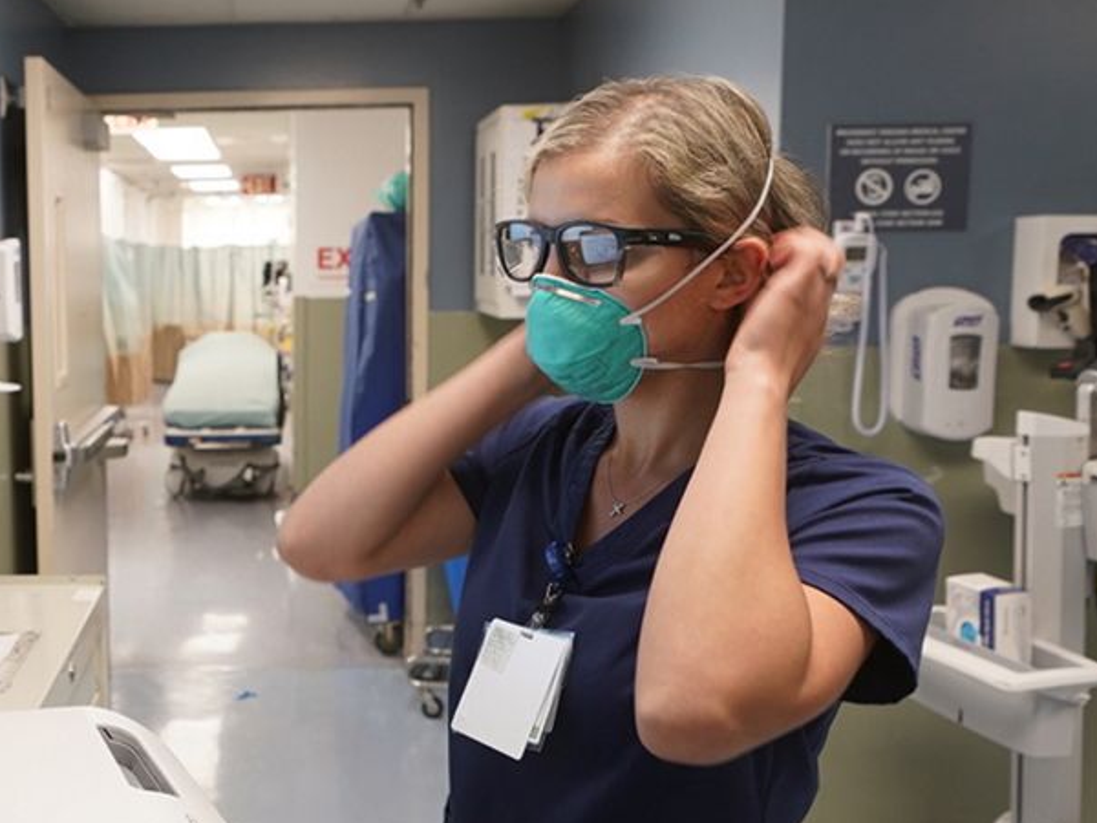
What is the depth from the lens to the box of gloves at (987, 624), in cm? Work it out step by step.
Opposite edges: (992, 575), (993, 656)
Actual size across the line of sight ≈ 13.9 cm
Apparent size = √((993 − 992)² + (656 − 575)²) = 81 px
Focal length ≈ 1440 px
Distance = focal length × actual size / apparent size = 1440 × 13.9 / 81 = 247.1 cm
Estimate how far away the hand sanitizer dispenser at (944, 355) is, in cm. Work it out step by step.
Opposite edges: (946, 286), (946, 442)
Actual size across the line of sight ≈ 32.6 cm
Apparent size = 442 − 286 = 156 px
Distance = focal length × actual size / apparent size = 1440 × 32.6 / 156 = 300.9 cm
